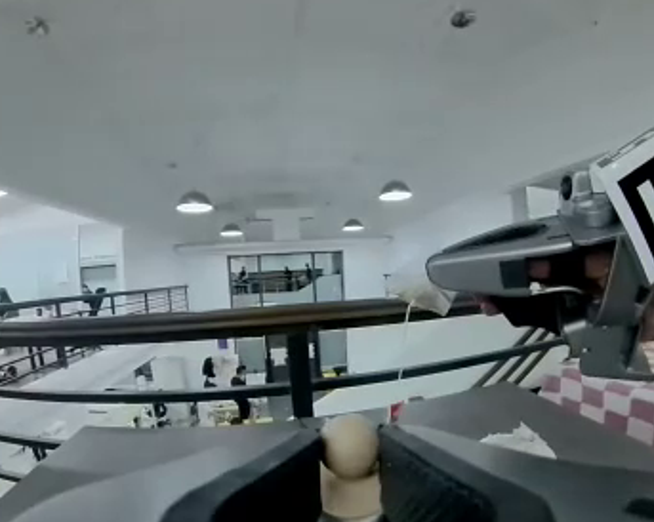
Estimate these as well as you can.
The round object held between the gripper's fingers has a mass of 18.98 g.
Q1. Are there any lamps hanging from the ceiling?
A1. Yes, there are.

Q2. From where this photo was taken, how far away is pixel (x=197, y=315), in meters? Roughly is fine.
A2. The camera is 0.7m from pixel (x=197, y=315).

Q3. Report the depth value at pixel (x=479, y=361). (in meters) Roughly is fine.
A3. The camera is 0.9m from pixel (x=479, y=361).

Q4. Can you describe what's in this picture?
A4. A gripper holds a round, pale beige object beside a black railing overlooking a bright, white indoor space, with another handheld device on the right.

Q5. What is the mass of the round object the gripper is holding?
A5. The round object has a mass of 18.98 g.

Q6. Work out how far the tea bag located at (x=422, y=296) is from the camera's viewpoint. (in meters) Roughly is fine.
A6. About 0.2m.

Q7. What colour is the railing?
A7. Black.

